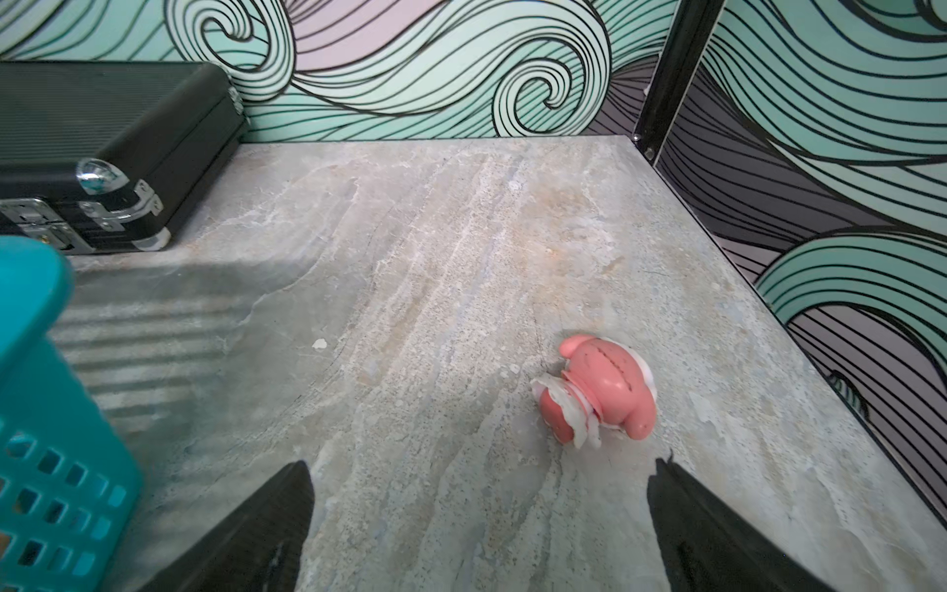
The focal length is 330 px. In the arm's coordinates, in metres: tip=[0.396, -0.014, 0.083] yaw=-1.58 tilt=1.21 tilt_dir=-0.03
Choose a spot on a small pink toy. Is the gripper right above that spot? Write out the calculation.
Small pink toy: at (603, 391)
Where the gripper would land: (472, 536)
Offset right in the image ≈ 0.065 m
Offset up in the image ≈ 0.058 m
Image right, in the arm's axes = (cos(yaw), sin(yaw)) = (cos(-1.58), sin(-1.58)) = (-0.009, -1.000)
Image up, in the arm's axes = (-sin(yaw), cos(yaw)) = (1.000, -0.009)
Move = offset right · image right + offset up · image up = 0.065 · (-0.009, -1.000) + 0.058 · (1.000, -0.009) = (0.057, -0.066) m
New position = tip + move = (0.396, -0.014) + (0.057, -0.066) = (0.453, -0.080) m
Length of the move = √(0.057² + (-0.066)²) = 0.087 m
Lined up (within 0.02 m)? 0.087 ≥ 0.02, so no
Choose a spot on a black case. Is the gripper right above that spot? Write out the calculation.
Black case: at (120, 136)
Where the gripper would land: (472, 536)
Offset right in the image ≈ -0.253 m
Offset up in the image ≈ 0.199 m
Image right, in the arm's axes = (cos(yaw), sin(yaw)) = (cos(-1.58), sin(-1.58)) = (-0.009, -1.000)
Image up, in the arm's axes = (-sin(yaw), cos(yaw)) = (1.000, -0.009)
Move = offset right · image right + offset up · image up = -0.253 · (-0.009, -1.000) + 0.199 · (1.000, -0.009) = (0.201, 0.251) m
New position = tip + move = (0.396, -0.014) + (0.201, 0.251) = (0.597, 0.237) m
Length of the move = √(0.201² + 0.251²) = 0.322 m
Lined up (within 0.02 m)? 0.322 ≥ 0.02, so no
